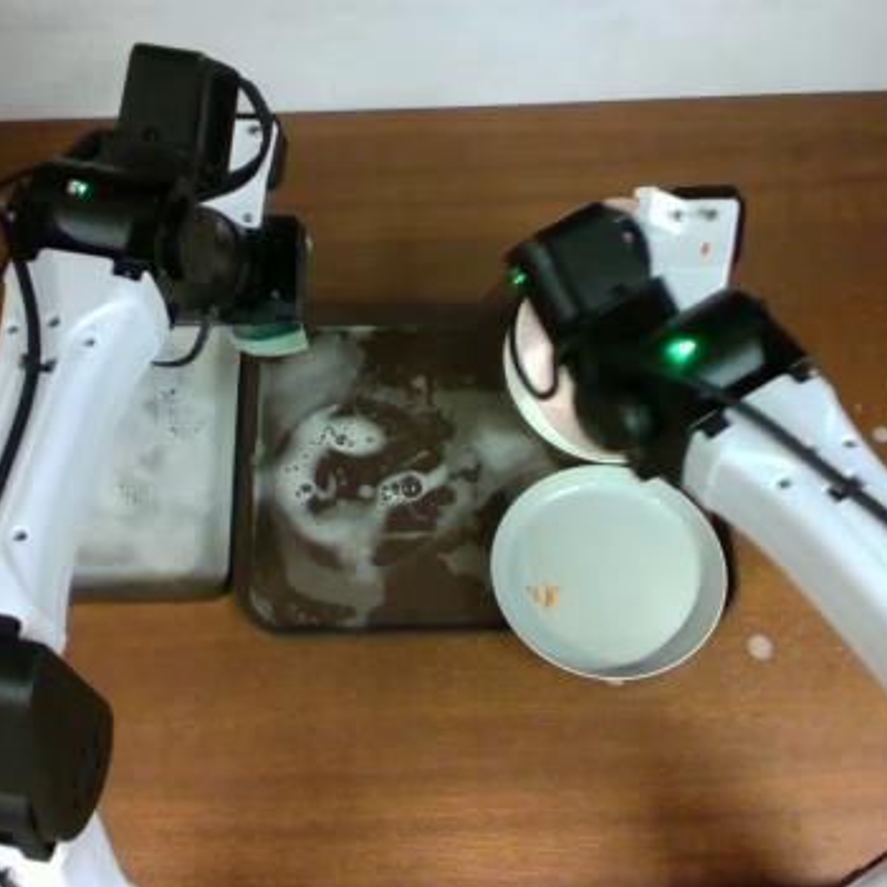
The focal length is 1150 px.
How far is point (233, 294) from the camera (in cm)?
68.9
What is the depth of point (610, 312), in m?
0.572
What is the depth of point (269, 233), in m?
0.710
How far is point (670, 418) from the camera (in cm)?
51.4
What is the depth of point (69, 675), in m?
0.470
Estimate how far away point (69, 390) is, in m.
0.495
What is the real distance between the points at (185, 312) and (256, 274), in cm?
5.3
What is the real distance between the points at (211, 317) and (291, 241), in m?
0.069
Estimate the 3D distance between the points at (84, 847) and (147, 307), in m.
0.277
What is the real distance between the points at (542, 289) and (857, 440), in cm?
18.3
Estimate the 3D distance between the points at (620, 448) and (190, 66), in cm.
29.1
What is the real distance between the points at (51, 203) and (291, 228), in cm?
19.5
